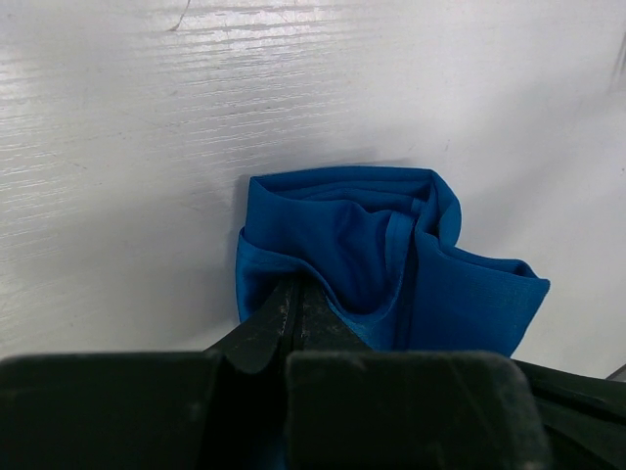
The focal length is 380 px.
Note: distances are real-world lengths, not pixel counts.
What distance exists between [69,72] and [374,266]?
0.106 metres

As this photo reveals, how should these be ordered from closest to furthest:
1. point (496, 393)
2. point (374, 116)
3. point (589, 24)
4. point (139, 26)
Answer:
point (496, 393) → point (139, 26) → point (374, 116) → point (589, 24)

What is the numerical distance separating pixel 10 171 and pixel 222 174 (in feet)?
0.186

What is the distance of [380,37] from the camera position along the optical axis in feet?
0.442

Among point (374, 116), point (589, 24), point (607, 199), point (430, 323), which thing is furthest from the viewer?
point (607, 199)

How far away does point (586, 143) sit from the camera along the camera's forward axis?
0.220m

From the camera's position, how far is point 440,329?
0.399 ft

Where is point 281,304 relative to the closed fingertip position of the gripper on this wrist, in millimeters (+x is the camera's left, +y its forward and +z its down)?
(4, -41, 2)

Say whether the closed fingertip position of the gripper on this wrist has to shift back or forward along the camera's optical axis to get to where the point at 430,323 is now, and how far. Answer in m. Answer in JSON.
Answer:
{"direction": "back", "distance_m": 0.025}

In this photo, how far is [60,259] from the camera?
11.3 cm

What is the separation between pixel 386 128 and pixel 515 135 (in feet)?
0.267

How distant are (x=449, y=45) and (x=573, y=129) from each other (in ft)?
0.358

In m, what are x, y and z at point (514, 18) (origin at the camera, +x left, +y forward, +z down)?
(-0.084, 0.160, -0.094)

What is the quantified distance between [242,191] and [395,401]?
110mm

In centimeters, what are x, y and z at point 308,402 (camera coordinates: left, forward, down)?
(0.1, 3.1, 1.3)

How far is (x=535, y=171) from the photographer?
0.680 ft

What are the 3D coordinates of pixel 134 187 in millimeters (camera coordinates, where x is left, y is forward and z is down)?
(55, 115, -16)

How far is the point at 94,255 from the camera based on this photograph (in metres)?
0.117

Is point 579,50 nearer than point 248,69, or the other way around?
point 248,69

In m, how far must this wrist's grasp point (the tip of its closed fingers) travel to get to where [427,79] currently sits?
0.095

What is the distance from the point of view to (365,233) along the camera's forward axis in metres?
0.135

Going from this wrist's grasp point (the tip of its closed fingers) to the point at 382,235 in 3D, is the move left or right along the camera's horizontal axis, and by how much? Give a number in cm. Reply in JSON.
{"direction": "right", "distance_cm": 3.0}

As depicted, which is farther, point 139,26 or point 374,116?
point 374,116

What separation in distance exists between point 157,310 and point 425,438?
12.3 cm

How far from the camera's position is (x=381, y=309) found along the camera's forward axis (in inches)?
5.42

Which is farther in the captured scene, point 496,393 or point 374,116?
point 374,116

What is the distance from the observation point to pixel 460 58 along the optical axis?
15.5 cm
